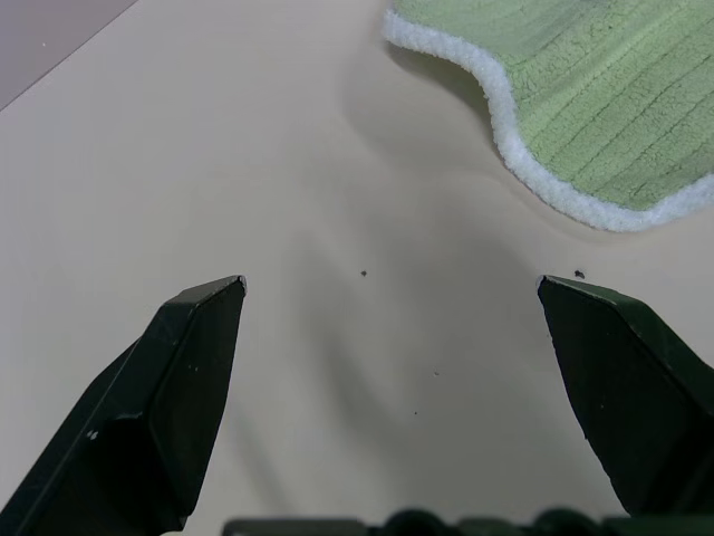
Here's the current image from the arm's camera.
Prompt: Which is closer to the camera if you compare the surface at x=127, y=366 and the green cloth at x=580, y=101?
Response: surface at x=127, y=366

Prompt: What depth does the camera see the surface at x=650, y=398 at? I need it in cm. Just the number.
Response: 6.6

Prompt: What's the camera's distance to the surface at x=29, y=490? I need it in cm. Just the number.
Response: 5.3

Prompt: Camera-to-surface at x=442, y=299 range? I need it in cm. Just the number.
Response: 17.1

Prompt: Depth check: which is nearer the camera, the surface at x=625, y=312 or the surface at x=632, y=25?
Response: surface at x=625, y=312

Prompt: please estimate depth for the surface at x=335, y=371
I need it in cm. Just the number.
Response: 17.5

